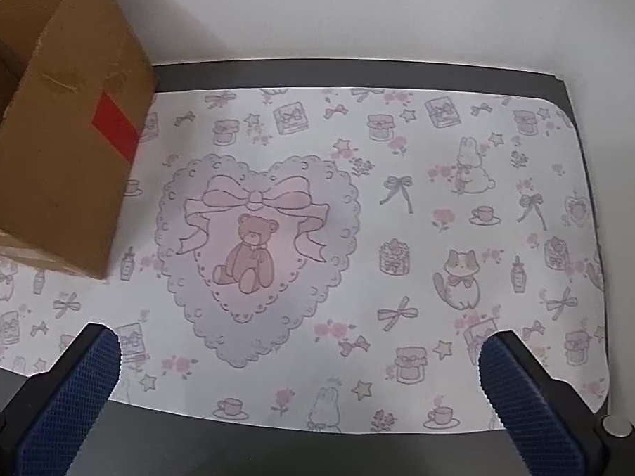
On the image's horizontal axis, does the cardboard box at 5,148 fall left or right of the heart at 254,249?
left
Is the heart under 40 centimeters wide?
yes
What depth direction, closer to the camera or farther from it, takes the heart to the cardboard box at 5,148?
closer
Which is it in the photo: is the cardboard box at 5,148 up or down from the heart?
up
